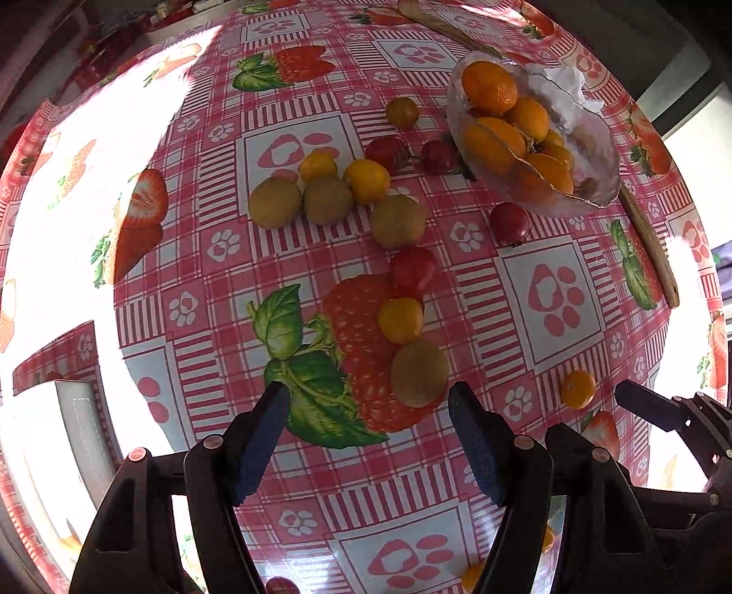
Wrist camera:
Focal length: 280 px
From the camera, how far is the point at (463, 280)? 14 centimetres.
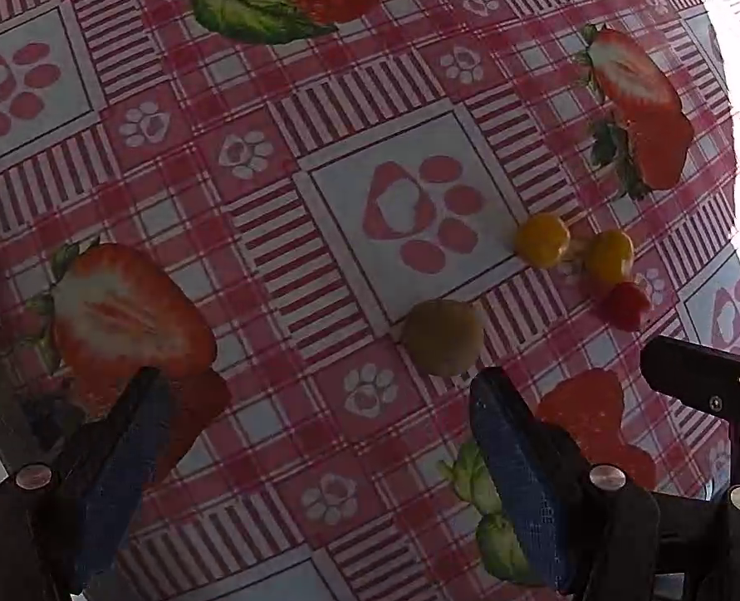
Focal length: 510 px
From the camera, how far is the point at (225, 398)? 17 centimetres.
